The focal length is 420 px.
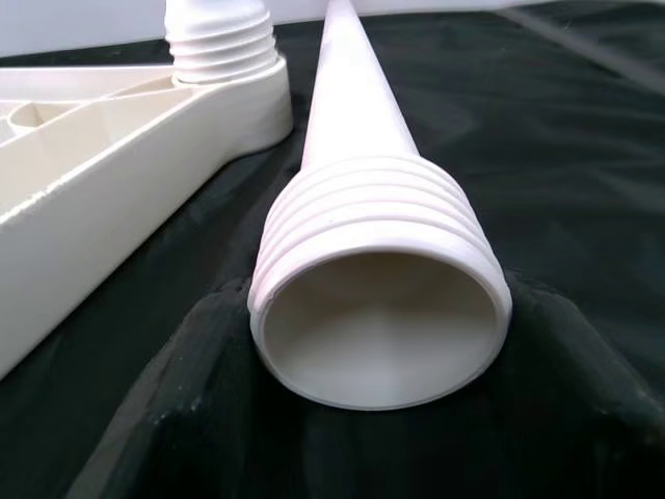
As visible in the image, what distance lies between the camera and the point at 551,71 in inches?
11.75

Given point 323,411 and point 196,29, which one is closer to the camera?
point 323,411

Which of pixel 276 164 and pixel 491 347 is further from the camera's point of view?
pixel 276 164

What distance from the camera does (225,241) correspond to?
0.164 m

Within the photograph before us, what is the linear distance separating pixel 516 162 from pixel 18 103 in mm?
273

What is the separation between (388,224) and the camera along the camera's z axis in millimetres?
69

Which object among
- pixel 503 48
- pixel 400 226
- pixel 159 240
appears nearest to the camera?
pixel 400 226

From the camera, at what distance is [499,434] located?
8.4 cm

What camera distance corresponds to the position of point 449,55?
0.364 meters

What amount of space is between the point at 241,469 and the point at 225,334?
0.080ft

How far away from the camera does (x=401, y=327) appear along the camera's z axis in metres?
0.095

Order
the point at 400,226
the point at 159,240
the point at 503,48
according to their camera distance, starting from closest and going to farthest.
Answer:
1. the point at 400,226
2. the point at 159,240
3. the point at 503,48

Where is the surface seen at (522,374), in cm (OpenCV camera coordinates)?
(3.2, 2.3, 7.3)

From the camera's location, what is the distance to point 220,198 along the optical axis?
196 millimetres

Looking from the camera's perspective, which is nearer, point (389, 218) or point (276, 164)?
point (389, 218)

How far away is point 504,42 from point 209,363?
418 millimetres

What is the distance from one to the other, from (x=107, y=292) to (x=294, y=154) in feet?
0.398

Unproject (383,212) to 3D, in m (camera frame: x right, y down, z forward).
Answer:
(0.008, -0.005, 0.070)

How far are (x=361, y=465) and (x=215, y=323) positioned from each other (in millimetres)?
42

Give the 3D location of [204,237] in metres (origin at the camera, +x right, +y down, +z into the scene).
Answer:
(-0.054, -0.003, 0.168)

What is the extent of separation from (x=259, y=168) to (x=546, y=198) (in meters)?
0.136

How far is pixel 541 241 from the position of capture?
0.138m

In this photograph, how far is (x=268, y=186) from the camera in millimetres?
202
